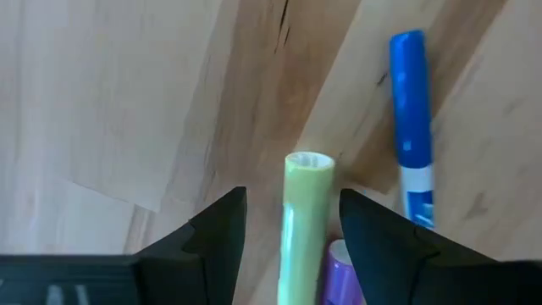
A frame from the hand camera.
The blue marker at pixel (411, 127) — how much sideways and how much up or down to line up?
Right: 37 mm; up: 33 mm

Fingertip proximity: the light-green marker at pixel (298, 222) or the purple marker at pixel (339, 273)?
The light-green marker

